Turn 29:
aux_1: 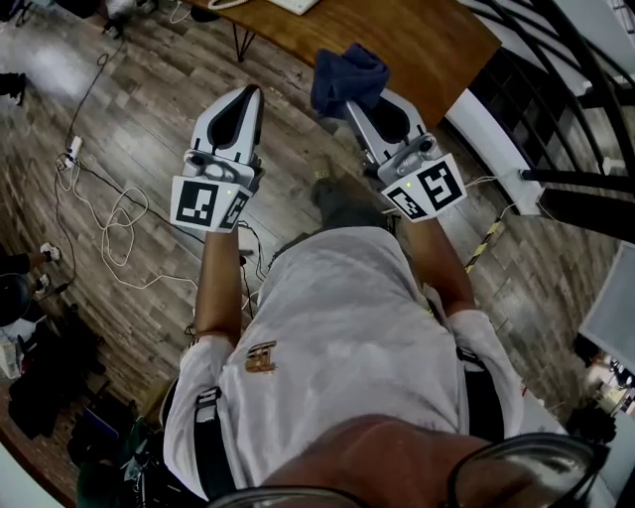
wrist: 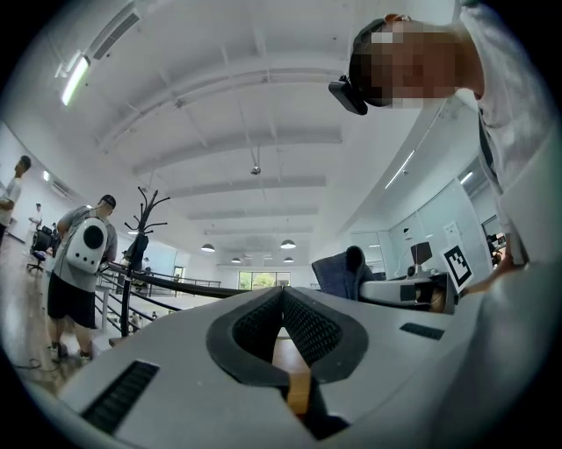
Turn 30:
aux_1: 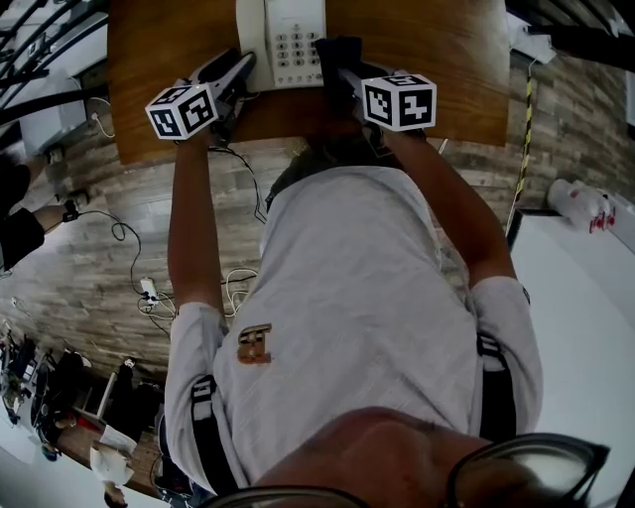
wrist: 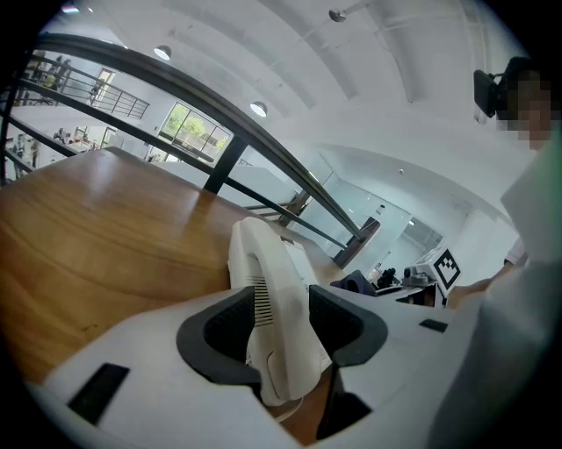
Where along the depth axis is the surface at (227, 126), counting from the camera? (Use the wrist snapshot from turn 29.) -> 2.53m
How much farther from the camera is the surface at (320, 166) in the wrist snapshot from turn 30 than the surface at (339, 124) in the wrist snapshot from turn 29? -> 2.05m
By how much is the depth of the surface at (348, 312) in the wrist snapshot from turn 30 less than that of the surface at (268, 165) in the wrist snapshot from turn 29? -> 3.54m
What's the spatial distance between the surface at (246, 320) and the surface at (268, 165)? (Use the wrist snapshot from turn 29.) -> 3.98m
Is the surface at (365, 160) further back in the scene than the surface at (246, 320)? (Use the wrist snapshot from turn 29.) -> Yes
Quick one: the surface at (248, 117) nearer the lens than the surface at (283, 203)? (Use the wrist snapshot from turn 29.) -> Yes
